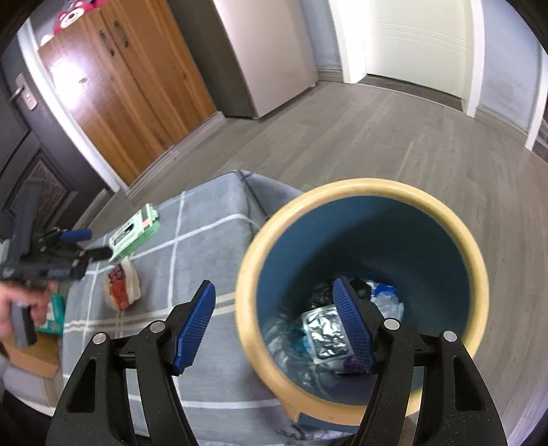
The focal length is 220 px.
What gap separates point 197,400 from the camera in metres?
0.169

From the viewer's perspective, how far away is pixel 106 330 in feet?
0.837

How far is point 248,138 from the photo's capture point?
894mm

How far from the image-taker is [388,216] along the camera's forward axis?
0.256 meters

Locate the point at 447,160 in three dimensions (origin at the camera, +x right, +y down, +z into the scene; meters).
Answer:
(0.600, -0.221, 0.552)

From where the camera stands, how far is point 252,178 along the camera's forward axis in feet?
1.373

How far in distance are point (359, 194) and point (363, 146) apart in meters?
0.539

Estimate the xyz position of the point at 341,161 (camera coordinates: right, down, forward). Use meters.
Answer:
(0.219, -0.200, 0.665)

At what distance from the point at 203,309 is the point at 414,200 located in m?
0.240

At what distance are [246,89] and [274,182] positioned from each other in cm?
65.2

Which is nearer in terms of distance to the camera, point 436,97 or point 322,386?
point 322,386

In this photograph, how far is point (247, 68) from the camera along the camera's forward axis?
2.492ft

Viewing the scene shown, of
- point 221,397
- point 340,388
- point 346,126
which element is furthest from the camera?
point 346,126

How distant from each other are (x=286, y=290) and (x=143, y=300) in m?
0.221

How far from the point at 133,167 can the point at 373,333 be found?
1029 millimetres

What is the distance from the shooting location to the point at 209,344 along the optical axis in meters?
0.208

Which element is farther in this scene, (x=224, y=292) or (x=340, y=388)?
(x=340, y=388)

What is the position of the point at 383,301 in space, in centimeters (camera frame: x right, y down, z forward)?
(19.0, 13.5, 32.6)

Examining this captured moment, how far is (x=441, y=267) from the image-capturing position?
20.7 centimetres

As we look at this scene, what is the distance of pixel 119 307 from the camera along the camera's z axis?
25.7 cm

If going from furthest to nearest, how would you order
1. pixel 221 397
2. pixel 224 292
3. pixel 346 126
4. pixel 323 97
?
pixel 323 97, pixel 346 126, pixel 224 292, pixel 221 397

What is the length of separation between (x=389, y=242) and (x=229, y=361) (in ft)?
0.872

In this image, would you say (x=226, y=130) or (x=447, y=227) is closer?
(x=447, y=227)
